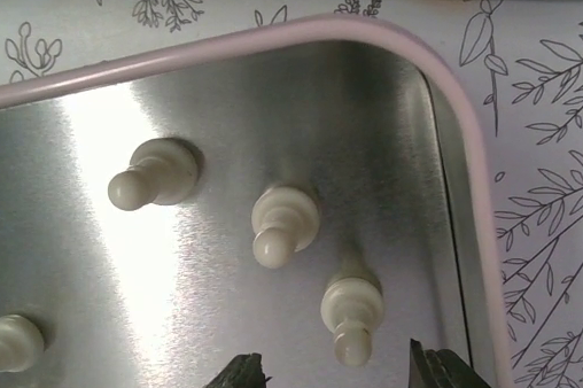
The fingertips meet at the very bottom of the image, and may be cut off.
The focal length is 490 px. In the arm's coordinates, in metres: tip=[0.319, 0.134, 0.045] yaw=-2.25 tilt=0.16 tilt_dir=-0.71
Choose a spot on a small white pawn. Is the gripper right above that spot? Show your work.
Small white pawn: at (9, 339)
Going straight down, the gripper lands at: (348, 337)
Error right in the image ≈ -0.089 m
Error up in the image ≈ -0.008 m
Image right, in the arm's axes = (cos(yaw), sin(yaw)) = (cos(-2.25), sin(-2.25)) = (-0.628, -0.778)
Image up, in the arm's axes = (-sin(yaw), cos(yaw)) = (0.778, -0.628)
Move = error right × image right + error up × image up = -0.089 × (-0.628, -0.778) + (-0.008) × (0.778, -0.628) = (0.050, 0.074) m
Target = tip + move = (0.319, 0.134) + (0.050, 0.074) = (0.369, 0.208) m
Distance to move = √(0.050² + 0.074²) = 0.089 m
Lined up (within 0.02 m)? 0.089 ≥ 0.02, so no
